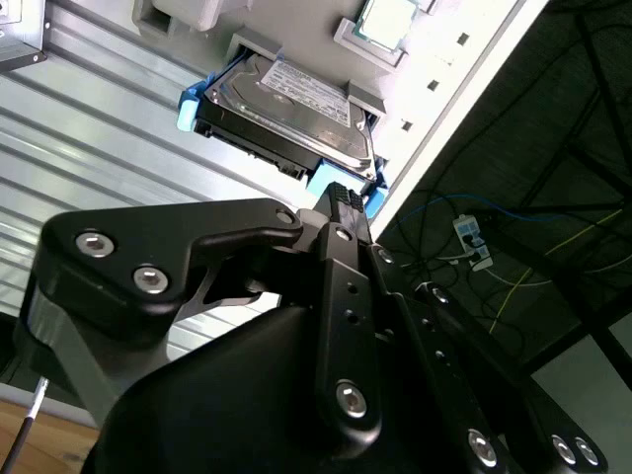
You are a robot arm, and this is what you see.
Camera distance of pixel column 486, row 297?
About 58.4 inches
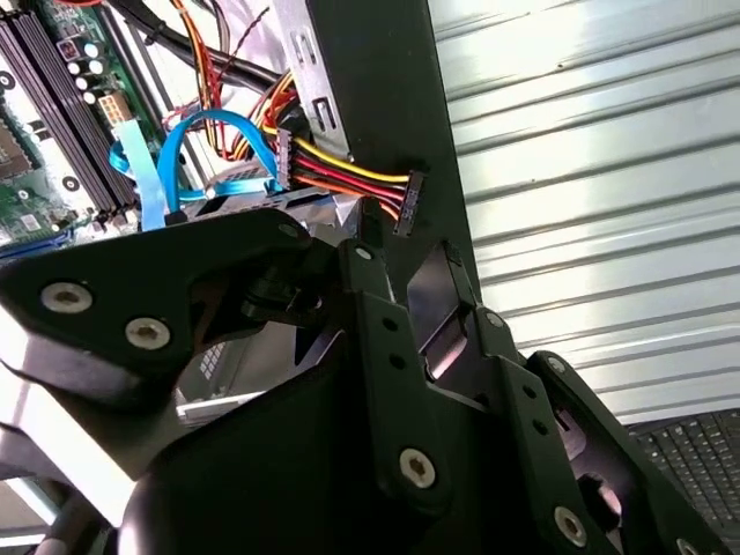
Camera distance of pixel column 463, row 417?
About 3.5 inches
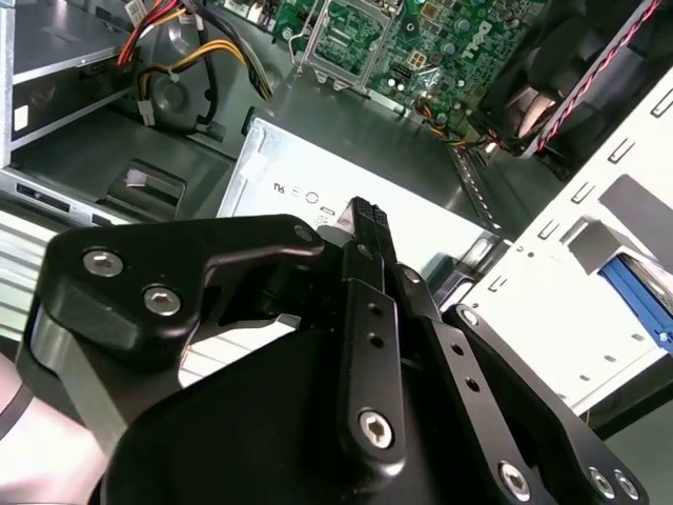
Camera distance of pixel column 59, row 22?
About 10.2 inches
